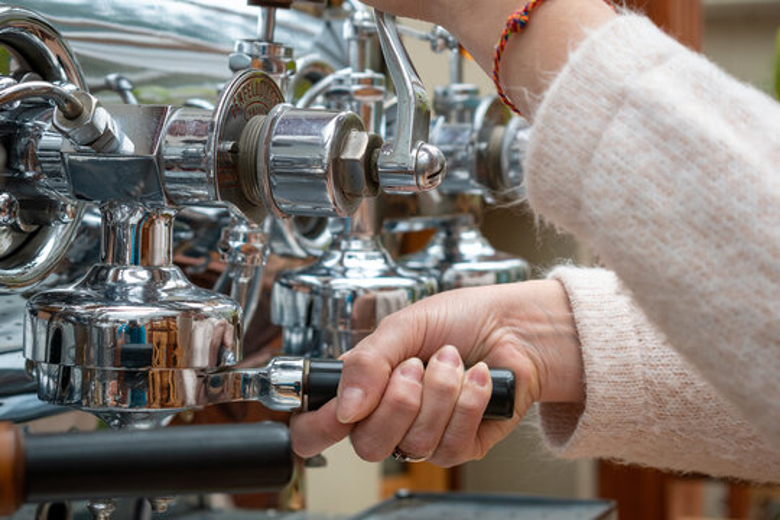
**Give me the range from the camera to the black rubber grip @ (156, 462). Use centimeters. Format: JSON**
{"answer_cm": 60.2}

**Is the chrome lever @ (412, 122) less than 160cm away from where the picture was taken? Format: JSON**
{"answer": true}

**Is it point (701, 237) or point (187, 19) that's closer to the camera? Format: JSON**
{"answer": "point (701, 237)"}

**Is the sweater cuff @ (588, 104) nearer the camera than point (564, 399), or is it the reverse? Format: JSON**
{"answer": "sweater cuff @ (588, 104)"}

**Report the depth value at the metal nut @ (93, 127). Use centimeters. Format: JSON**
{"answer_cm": 73.9}

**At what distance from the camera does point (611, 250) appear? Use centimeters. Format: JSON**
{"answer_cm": 74.0}

